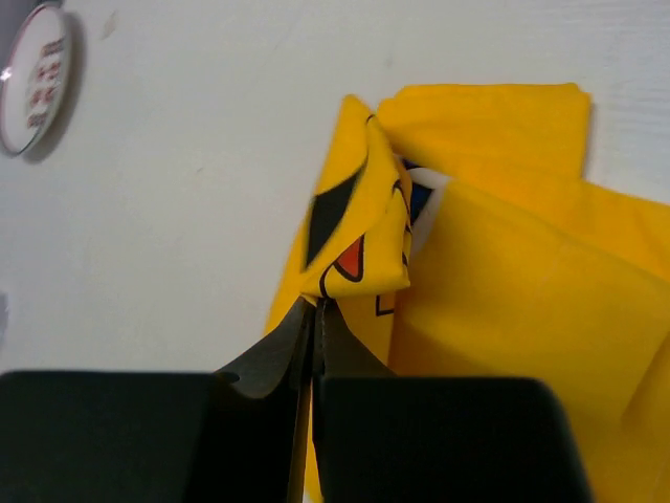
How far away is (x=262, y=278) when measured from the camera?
282mm

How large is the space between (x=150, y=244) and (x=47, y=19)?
44.1 cm

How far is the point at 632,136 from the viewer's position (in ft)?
0.577

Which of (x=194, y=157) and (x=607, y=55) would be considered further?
(x=194, y=157)

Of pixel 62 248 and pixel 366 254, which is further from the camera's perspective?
pixel 62 248

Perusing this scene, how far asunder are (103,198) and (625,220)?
43.9 centimetres

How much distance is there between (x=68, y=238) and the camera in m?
0.449

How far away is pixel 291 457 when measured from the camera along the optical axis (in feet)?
0.206

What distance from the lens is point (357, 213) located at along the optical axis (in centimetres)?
15.5

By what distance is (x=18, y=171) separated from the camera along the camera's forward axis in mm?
560

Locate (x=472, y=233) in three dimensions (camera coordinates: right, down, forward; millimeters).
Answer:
(66, -12, 197)

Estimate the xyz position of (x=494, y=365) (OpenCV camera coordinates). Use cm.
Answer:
(7.2, 4.8, 18.4)

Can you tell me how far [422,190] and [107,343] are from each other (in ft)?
1.075

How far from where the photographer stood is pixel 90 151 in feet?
1.465

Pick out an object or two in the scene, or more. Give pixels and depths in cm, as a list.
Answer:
- yellow cloth (492, 262): 19.1 cm
- plate (37, 79): 56.3 cm

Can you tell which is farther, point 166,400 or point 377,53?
point 377,53

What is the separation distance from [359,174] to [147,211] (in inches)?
10.61

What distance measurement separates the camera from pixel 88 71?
47.5 centimetres
